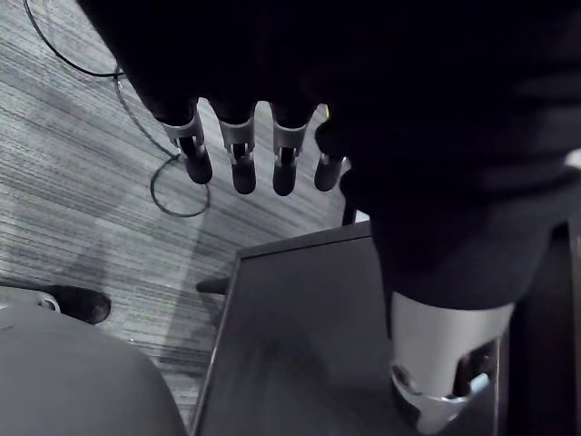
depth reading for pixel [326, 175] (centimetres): 15.2
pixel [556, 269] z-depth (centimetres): 13.8
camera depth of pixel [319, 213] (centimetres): 90.3
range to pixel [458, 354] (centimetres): 6.5
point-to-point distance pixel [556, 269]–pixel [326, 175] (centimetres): 12.7
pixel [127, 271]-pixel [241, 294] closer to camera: pixel [241, 294]
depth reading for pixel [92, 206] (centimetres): 53.1
